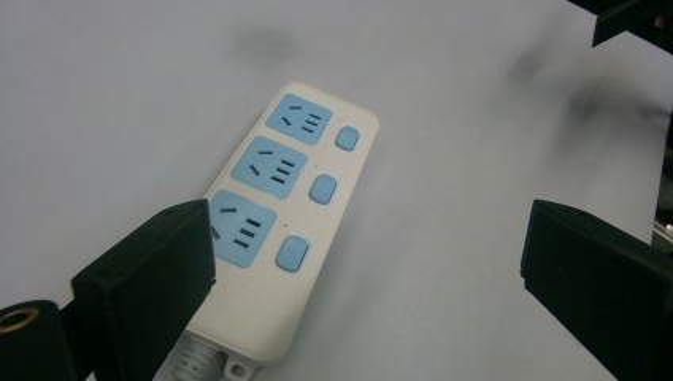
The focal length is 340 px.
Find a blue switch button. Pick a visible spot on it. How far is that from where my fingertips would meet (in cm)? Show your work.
Where the fingertips would meet: pixel (367, 210), depth ≈ 11.2 cm
Blue switch button: pixel (296, 245), depth ≈ 17.3 cm
Ahead = object depth − fingertip depth = 17.3 − 11.2 = 6.1 cm
Right of the fingertips ≈ -3.0 cm
Down from the fingertips ≈ 2.1 cm
Total distance = √(ahead² + right² + down²) = √(6.1² + (-3.0)² + 2.1²) = 7.1 cm
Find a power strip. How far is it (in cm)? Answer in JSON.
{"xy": [281, 189], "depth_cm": 18.9}
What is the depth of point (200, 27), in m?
0.290
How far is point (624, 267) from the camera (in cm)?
6.5
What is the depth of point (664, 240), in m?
0.266
